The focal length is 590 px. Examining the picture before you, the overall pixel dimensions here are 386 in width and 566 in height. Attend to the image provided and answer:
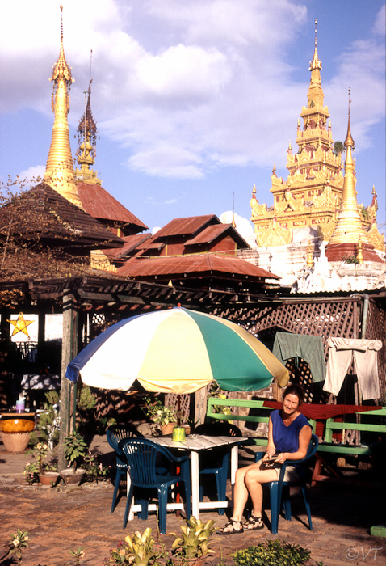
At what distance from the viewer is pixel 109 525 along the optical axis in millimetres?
6371

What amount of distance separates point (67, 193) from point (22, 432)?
15.8m

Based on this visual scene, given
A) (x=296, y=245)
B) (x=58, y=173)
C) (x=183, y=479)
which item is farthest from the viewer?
(x=296, y=245)

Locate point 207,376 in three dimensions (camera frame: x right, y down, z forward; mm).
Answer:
(150, 939, 5957)

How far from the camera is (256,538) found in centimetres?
597

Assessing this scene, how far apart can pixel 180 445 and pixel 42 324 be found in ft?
36.8

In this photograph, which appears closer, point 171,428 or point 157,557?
point 157,557

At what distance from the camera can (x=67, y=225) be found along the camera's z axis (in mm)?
16906

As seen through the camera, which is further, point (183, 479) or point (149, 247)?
point (149, 247)

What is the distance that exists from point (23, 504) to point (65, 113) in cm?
2185

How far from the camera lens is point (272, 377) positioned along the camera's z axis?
21.2 ft

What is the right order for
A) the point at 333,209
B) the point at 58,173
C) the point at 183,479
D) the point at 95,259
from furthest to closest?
the point at 333,209, the point at 58,173, the point at 95,259, the point at 183,479

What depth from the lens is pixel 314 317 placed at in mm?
12531

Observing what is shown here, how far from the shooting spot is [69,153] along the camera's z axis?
85.8 feet

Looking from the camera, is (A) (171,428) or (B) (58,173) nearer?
(A) (171,428)

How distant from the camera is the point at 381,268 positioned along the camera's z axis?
118 feet

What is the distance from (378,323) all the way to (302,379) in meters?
3.56

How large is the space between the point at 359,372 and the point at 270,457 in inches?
226

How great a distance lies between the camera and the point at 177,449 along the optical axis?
22.2ft

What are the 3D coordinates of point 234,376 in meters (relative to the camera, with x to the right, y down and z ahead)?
(0.43, 0.97, 6.13)

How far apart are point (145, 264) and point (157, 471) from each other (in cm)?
1766

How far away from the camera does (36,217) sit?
1600 centimetres

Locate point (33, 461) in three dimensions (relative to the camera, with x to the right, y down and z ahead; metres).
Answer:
(-2.74, 3.06, 10.16)
